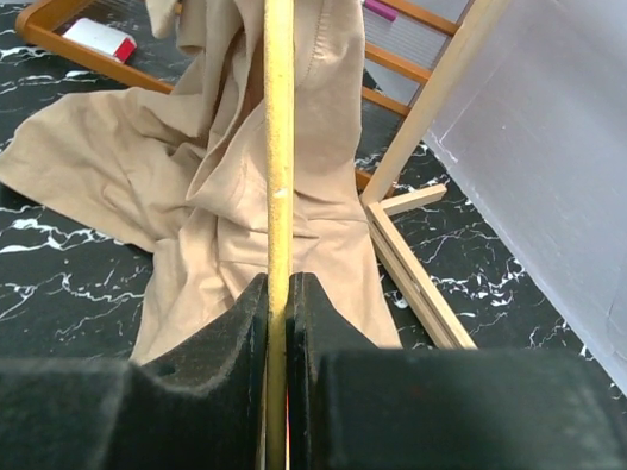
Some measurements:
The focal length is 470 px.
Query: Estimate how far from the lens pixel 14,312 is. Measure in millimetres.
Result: Somewhere near 392 mm.
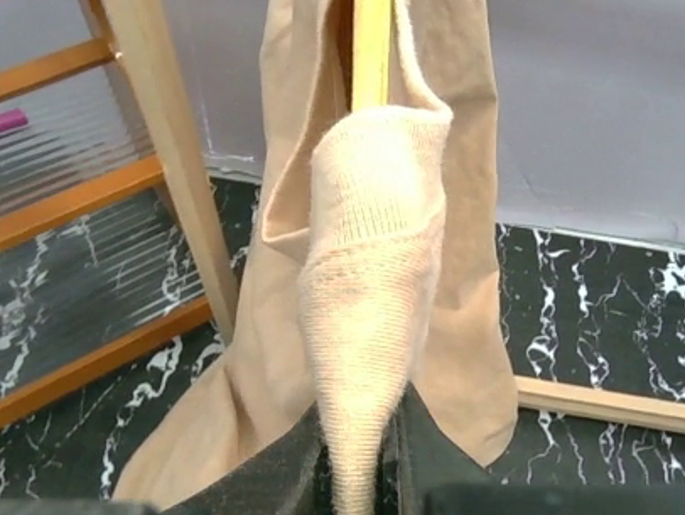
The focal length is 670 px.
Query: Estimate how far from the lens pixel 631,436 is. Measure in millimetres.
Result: Somewhere near 538 mm.
